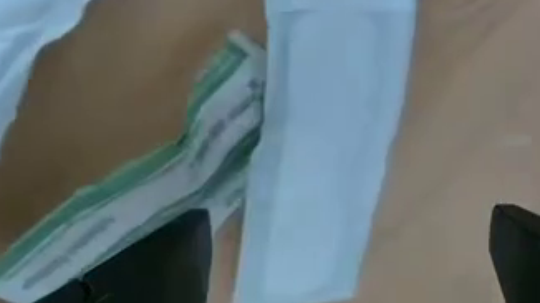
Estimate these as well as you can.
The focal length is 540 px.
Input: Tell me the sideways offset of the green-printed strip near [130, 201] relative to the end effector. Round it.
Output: left: 5cm
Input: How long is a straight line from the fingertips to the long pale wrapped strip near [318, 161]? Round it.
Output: 2cm
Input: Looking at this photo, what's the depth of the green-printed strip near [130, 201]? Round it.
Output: 12cm
